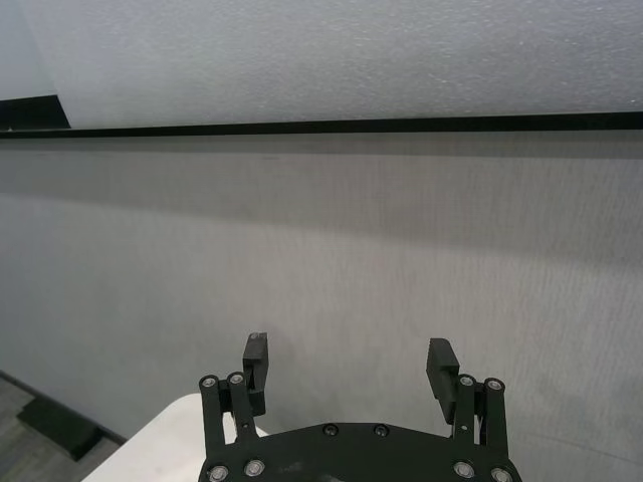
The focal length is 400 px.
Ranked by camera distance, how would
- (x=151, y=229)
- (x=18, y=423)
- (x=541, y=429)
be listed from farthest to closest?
(x=18, y=423) → (x=151, y=229) → (x=541, y=429)

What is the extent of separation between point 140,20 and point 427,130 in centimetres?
36.7

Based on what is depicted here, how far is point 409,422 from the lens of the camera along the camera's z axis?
0.530 m

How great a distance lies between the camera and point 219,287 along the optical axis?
26.31 inches

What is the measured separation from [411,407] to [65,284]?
2.820 ft

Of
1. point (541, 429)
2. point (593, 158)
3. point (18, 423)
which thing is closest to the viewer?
point (593, 158)

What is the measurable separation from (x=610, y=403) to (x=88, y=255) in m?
0.990

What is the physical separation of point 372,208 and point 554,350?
0.706 ft

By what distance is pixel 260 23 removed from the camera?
362mm

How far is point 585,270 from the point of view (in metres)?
0.313

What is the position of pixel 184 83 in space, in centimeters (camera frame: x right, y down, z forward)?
(-16.1, -18.7, 46.1)

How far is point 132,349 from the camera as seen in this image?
3.283ft

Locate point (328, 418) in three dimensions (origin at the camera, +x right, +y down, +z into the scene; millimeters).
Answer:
(11, 289, 651)

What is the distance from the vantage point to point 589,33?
0.763 ft

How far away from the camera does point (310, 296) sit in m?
0.535

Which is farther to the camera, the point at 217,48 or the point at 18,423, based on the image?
the point at 18,423

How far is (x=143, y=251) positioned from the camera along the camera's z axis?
2.472 ft

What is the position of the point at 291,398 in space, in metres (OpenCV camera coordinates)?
(-0.052, 0.272, 0.694)

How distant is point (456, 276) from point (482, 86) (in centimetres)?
18.0

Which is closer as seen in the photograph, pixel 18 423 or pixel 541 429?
pixel 541 429

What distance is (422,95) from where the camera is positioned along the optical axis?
1.005ft

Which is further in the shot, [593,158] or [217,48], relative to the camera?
[217,48]

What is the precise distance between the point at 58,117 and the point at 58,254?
41.9 centimetres
